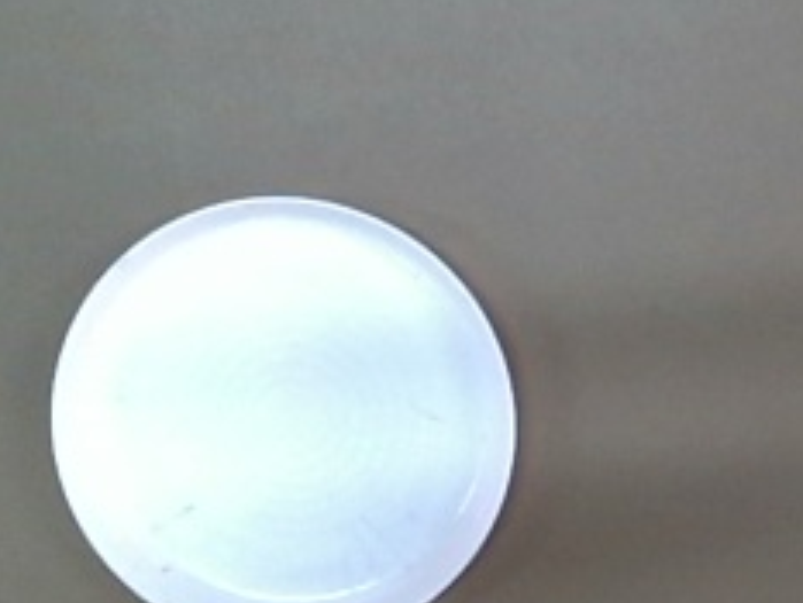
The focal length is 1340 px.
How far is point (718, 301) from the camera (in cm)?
54.7
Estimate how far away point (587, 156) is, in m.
0.537
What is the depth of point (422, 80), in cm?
53.2
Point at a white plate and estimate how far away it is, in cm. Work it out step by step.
Position in the image: (284, 404)
Opposite edges: (53, 422), (515, 422)
Apparent size = 515 − 53 = 462 px
Real size ≈ 18.7 cm
Distance from the camera = focal length × real size ÷ apparent size = 1340 × 18.7 ÷ 462 = 54.2 cm
